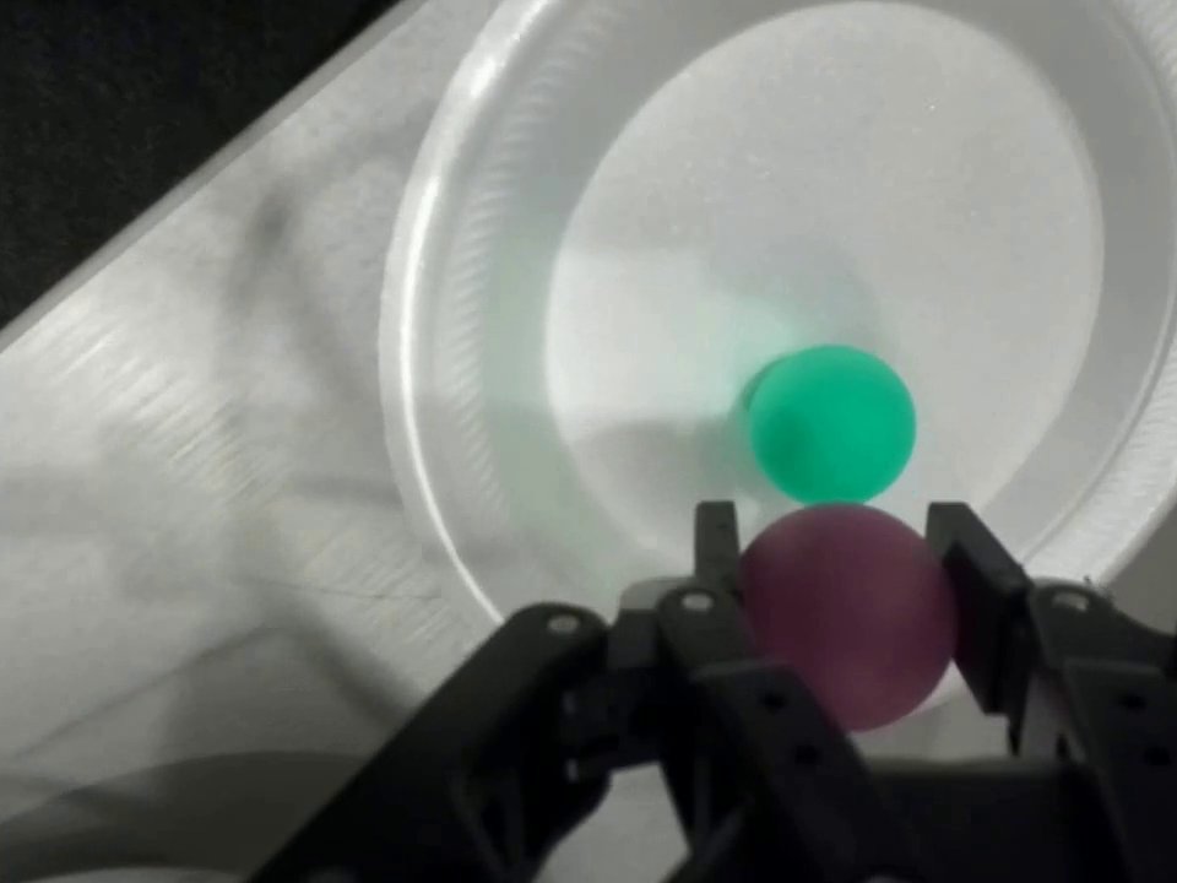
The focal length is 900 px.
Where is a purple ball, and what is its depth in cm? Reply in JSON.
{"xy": [851, 618], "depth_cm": 14.5}
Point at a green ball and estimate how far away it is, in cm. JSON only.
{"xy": [833, 423], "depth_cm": 21.7}
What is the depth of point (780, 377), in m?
0.221
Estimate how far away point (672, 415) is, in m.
0.229
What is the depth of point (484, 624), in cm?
21.6
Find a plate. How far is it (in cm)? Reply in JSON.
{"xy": [853, 184], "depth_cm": 21.9}
